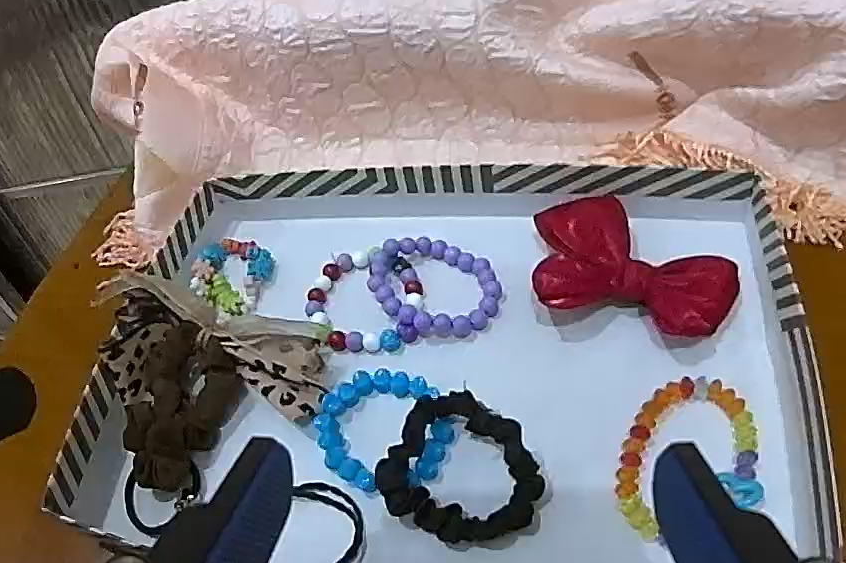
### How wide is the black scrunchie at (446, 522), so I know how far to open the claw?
roughly 6.2 centimeters

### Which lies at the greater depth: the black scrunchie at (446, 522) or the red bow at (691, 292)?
The red bow is further away.

